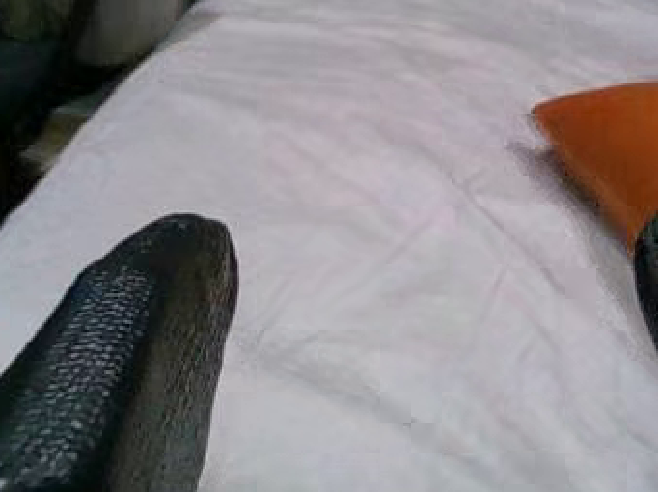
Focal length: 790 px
> Estimate the distance from the camera to the spot at pixel (x=606, y=238). A rough figure will do. Write numbers in words.
Five hundred ninety-eight millimetres.
> I'd like the distance from the camera to the spot at pixel (x=566, y=80). A rough figure will do. Write numbers in words.
Eight hundred twenty-one millimetres.
> Give me the range from the camera to the spot at pixel (x=33, y=276). A rough figure will do. Write numbers in words.
Five hundred forty-nine millimetres.
> Along the viewing direction, how far away is the spot at pixel (x=651, y=271)? A rough figure will do. Write numbers in words.
Ninety-seven millimetres.
> Along the viewing direction, how far away is the spot at pixel (x=415, y=47)? A rough figure will do. Write numbers in words.
Eight hundred sixty millimetres.
> camera to the spot at pixel (x=340, y=168) distance pls
A rough figure will do. Write numbers in words.
Six hundred fifty-six millimetres.
